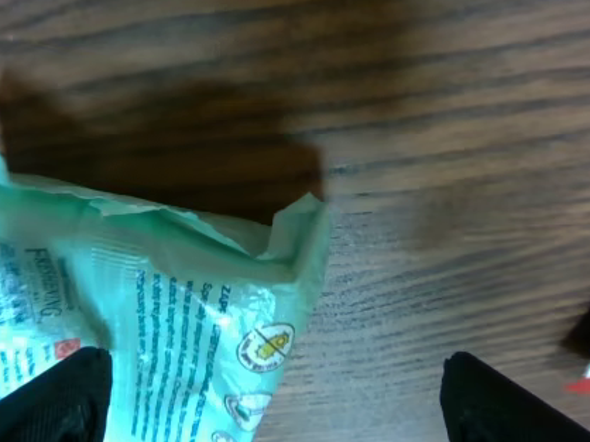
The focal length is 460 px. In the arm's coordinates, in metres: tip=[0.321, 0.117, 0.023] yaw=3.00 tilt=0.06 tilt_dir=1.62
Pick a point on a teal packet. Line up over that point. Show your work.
Teal packet: at (181, 287)
Going straight down, the gripper lands at: (278, 374)
Error right in the image: about -0.018 m
Error up in the image: about 0.021 m
Image right, in the arm's axes = (cos(yaw), sin(yaw)) = (cos(3.00), sin(3.00)) = (-0.990, 0.141)
Image up, in the arm's axes = (-sin(yaw), cos(yaw)) = (-0.141, -0.990)
Move = error right * image right + error up * image up = -0.018 * (-0.990, 0.141) + 0.021 * (-0.141, -0.990) = (0.015, -0.023) m
Target = tip + move = (0.321, 0.117) + (0.015, -0.023) = (0.336, 0.094) m
Length of the move = sqrt(0.015^2 + (-0.023)^2) = 0.027 m
Lined up to begin with (within 0.02 m)? 0.027 >= 0.02, so no
